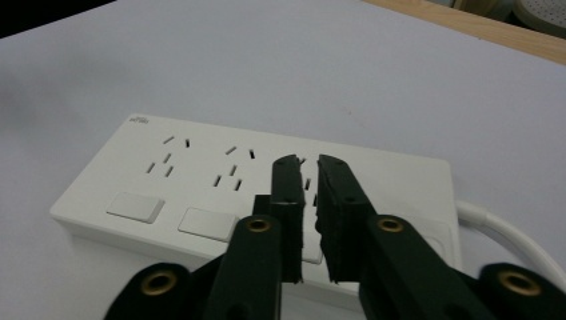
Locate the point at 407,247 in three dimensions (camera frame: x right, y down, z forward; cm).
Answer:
(2.7, 1.8, 6.1)

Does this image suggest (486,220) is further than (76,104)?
No

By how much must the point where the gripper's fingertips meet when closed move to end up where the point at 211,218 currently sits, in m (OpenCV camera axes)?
(-0.045, 0.021, 0.036)

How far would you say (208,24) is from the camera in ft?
1.110

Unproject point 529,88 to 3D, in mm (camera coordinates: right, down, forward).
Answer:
(202, -59, 235)

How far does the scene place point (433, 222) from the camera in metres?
0.140

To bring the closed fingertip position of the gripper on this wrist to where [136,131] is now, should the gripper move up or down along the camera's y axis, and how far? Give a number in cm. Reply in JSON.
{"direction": "up", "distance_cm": 2.8}

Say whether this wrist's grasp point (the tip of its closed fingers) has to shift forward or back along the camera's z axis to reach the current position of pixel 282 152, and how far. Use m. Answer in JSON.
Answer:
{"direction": "forward", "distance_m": 0.062}

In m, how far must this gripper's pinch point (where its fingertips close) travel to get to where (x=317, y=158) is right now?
0.060

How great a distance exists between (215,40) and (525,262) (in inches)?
12.45

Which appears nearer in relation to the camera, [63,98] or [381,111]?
[381,111]

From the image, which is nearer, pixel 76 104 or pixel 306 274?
pixel 306 274

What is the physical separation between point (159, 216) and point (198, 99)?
12.9 cm

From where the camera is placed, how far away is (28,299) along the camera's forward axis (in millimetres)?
153

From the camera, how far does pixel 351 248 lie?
7.4 centimetres

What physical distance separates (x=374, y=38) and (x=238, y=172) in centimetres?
22.4

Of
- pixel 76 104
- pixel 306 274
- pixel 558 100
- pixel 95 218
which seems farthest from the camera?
pixel 76 104

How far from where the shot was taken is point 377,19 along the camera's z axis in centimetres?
32.3

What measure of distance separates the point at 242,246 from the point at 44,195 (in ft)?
0.667

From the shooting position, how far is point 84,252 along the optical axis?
167 mm

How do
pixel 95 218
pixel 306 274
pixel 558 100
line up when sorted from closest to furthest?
pixel 306 274, pixel 95 218, pixel 558 100

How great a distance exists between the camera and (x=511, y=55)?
10.45 inches

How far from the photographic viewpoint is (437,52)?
0.904 feet

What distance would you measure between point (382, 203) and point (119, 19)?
38.8 centimetres

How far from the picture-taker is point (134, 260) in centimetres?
16.3

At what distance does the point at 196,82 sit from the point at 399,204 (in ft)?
0.678

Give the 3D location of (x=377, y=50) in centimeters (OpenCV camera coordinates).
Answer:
(9.4, -10.9, 28.4)
